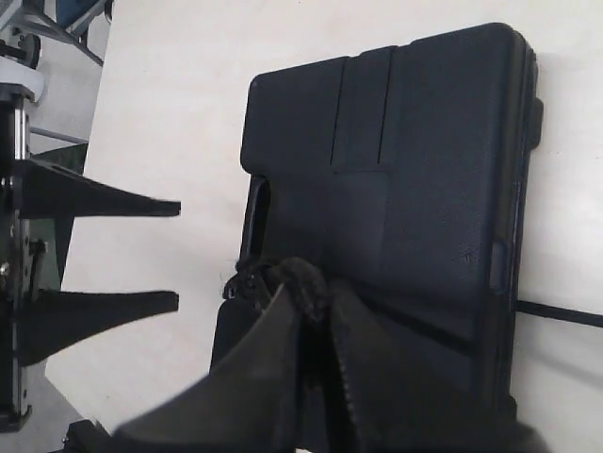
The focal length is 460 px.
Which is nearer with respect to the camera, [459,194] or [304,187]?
[459,194]

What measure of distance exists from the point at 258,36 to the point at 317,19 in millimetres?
74

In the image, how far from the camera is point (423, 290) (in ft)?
0.83

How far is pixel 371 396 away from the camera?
0.07 meters

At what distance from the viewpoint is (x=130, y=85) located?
0.62 m

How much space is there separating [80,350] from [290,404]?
652 millimetres

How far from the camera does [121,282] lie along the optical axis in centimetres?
57.9

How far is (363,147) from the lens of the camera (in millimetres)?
289

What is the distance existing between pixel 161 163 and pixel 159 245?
3.84 inches

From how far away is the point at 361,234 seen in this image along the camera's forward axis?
0.28 meters

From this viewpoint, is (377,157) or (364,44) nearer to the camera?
(377,157)

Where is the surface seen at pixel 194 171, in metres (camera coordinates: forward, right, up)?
(0.509, -0.116, 0.040)

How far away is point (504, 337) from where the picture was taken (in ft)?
0.77

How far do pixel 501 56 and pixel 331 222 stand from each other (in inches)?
5.26

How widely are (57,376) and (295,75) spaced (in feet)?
1.89

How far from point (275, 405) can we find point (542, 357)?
0.26 metres

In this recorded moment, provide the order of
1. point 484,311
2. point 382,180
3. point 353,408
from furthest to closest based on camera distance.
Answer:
point 382,180, point 484,311, point 353,408

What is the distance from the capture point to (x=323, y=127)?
0.31 m

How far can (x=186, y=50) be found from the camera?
1.796 feet

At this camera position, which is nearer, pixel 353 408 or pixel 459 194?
pixel 353 408

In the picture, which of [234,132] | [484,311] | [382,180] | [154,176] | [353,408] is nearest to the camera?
[353,408]

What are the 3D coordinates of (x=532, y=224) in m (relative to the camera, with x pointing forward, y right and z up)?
(0.283, 0.140, -0.010)

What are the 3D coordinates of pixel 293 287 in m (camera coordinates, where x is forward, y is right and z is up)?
(0.112, -0.002, -0.019)
